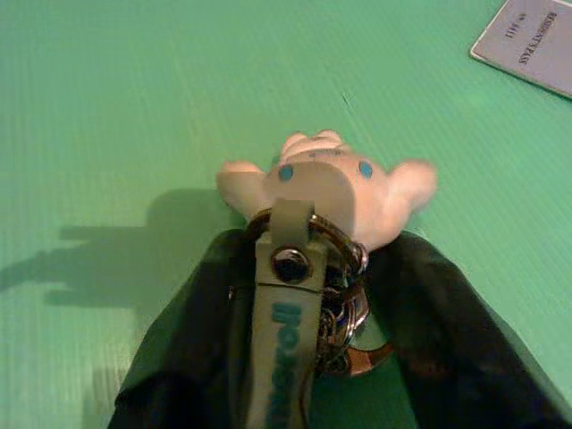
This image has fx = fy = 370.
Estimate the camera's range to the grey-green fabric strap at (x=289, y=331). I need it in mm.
82 mm

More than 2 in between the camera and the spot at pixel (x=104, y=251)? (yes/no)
Yes

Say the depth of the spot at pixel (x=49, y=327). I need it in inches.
3.7 in

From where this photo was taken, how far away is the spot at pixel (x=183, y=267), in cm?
9.4 cm

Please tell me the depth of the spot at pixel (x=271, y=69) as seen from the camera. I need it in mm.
130 mm

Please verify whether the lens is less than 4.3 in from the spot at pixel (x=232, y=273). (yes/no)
Yes

